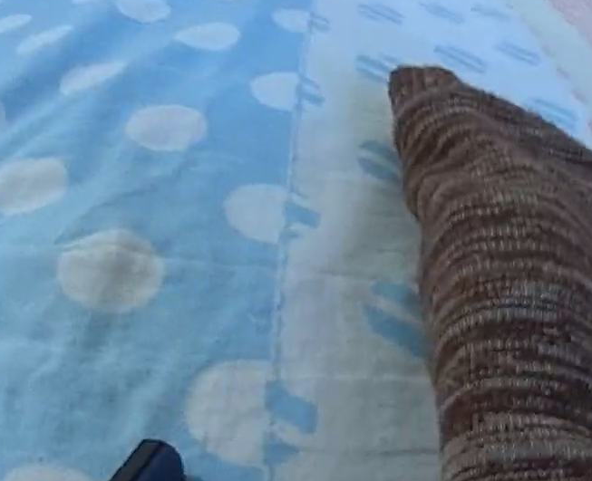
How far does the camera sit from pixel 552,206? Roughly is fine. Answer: about 127 millimetres
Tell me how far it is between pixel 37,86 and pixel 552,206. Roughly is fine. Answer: about 196 millimetres
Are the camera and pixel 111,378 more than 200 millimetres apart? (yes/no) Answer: no
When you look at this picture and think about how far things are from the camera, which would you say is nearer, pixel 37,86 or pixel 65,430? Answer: pixel 65,430
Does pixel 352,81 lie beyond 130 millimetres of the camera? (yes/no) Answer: yes
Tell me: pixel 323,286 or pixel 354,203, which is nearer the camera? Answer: pixel 323,286
